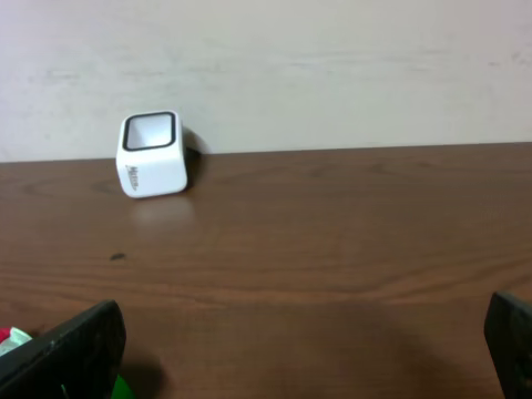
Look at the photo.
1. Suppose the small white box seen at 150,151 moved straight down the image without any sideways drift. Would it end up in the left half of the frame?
Yes.
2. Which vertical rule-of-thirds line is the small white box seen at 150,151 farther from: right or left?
Right.
